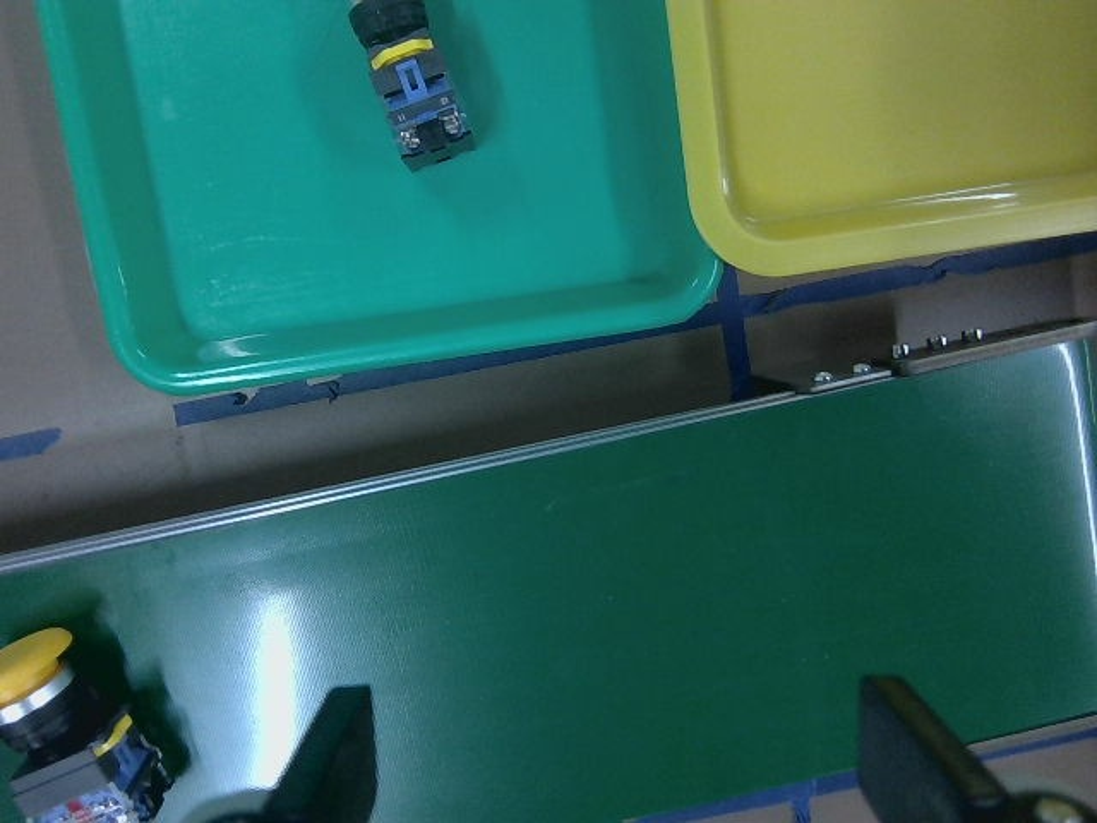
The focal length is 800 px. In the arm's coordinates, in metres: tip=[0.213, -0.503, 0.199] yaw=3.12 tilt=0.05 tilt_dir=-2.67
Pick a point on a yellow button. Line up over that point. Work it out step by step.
Yellow button: pixel (28, 660)
Going straight down, the gripper lands at: (569, 537)
Offset right in the image ≈ -0.188 m
Offset up in the image ≈ -0.034 m
Image right, in the arm's axes = (cos(yaw), sin(yaw)) = (cos(3.12), sin(3.12)) = (-1.000, 0.022)
Image up, in the arm's axes = (-sin(yaw), cos(yaw)) = (-0.022, -1.000)
Move = offset right · image right + offset up · image up = -0.188 · (-1.000, 0.022) + (-0.034) · (-0.022, -1.000) = (0.189, 0.030) m
Target = tip + move = (0.213, -0.503) + (0.189, 0.030) = (0.402, -0.473) m
Distance to move = √(0.189² + 0.030²) = 0.191 m
Already lined up (within 0.02 m)? 0.191 ≥ 0.02, so no
